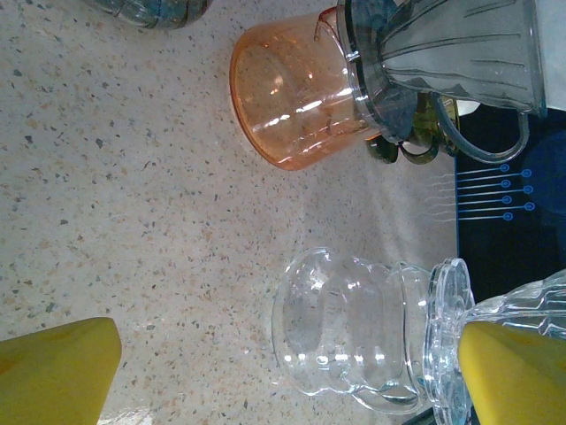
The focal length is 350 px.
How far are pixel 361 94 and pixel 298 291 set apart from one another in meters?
0.157

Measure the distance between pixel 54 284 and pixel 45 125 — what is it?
66mm

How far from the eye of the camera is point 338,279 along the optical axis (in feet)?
1.048

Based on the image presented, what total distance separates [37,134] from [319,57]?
13.8 centimetres

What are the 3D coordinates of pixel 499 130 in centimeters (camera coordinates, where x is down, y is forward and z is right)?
(-18.6, 78.1, 49.5)

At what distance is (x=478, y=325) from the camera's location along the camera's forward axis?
8.6 centimetres

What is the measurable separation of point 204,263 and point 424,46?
0.536ft

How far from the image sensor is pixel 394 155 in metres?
0.425

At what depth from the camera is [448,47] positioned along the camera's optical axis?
15.7cm

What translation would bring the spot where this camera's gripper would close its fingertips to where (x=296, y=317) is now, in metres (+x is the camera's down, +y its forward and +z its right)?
(0.047, 0.173, 0.009)

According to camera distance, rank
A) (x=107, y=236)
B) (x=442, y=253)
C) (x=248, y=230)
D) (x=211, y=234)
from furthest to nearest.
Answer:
(x=442, y=253), (x=248, y=230), (x=211, y=234), (x=107, y=236)

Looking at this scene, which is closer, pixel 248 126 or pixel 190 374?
pixel 190 374

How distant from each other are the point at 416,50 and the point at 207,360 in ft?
0.659

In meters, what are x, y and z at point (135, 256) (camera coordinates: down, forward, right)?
(0.022, 0.169, -0.073)

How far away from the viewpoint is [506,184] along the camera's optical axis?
29.26 inches

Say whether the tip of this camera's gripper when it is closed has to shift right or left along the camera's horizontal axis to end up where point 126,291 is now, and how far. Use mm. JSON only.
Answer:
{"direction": "left", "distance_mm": 76}

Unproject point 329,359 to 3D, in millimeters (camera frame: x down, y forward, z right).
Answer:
(96, 225, 30)

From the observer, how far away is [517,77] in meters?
0.142

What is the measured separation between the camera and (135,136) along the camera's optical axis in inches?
6.86

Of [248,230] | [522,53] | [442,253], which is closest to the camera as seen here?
[522,53]

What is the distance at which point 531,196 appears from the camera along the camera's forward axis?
2.326 ft

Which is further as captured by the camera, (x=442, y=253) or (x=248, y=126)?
(x=442, y=253)

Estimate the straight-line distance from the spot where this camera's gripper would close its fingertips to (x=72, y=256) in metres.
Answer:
0.107

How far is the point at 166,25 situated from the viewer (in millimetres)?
171

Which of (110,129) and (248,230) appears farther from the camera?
(248,230)

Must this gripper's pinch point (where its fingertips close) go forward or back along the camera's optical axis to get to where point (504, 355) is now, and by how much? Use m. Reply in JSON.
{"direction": "back", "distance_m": 0.018}

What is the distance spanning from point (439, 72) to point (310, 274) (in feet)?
0.581
